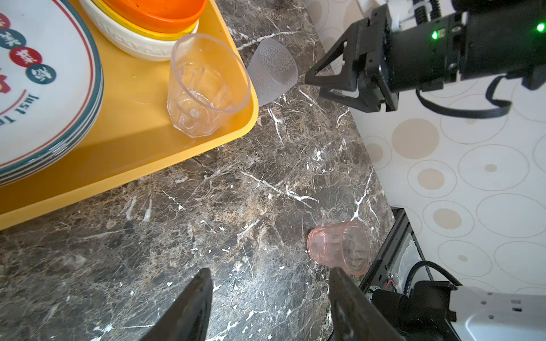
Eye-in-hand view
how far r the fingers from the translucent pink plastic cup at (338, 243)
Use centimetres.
21.7 cm
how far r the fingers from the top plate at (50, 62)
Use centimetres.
25.4 cm
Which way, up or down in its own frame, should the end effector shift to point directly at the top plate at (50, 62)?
up
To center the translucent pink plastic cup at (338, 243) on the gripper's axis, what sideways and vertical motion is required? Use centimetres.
10.2 cm right and 12.7 cm down
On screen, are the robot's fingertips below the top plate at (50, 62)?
yes
